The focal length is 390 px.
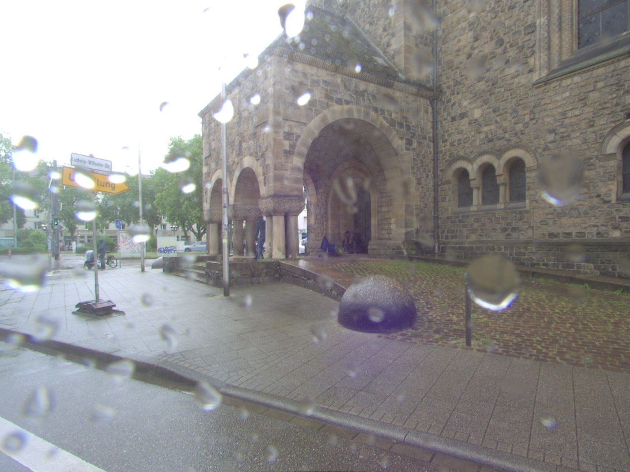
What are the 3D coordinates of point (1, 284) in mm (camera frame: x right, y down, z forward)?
(-10416, 1555, 13052)

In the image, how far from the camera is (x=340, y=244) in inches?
719

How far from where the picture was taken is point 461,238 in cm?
1424

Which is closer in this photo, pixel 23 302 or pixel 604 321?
pixel 604 321

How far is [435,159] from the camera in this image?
15155mm

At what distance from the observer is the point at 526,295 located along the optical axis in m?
7.87

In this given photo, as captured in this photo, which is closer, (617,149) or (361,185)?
(617,149)

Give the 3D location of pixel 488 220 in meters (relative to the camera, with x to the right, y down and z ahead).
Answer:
(6.04, -0.54, 13.33)

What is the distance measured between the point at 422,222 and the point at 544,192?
428cm

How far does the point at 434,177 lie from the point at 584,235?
5.68 metres

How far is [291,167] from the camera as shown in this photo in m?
11.7

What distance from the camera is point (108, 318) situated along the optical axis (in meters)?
7.19

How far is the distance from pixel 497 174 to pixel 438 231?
120 inches

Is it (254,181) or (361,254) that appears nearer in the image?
(254,181)

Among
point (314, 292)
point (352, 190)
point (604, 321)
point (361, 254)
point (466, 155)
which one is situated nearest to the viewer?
point (604, 321)

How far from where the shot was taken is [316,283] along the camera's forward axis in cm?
912

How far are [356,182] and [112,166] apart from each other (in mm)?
11429

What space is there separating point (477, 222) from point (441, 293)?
6618 millimetres

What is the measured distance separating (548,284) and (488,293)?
2028mm

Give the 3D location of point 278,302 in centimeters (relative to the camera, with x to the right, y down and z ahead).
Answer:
(-75, 134, 812)

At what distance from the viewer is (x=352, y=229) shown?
60.5 ft

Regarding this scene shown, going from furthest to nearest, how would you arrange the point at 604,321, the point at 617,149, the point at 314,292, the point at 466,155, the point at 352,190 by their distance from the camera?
the point at 352,190
the point at 466,155
the point at 617,149
the point at 314,292
the point at 604,321

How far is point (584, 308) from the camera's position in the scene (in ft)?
21.8
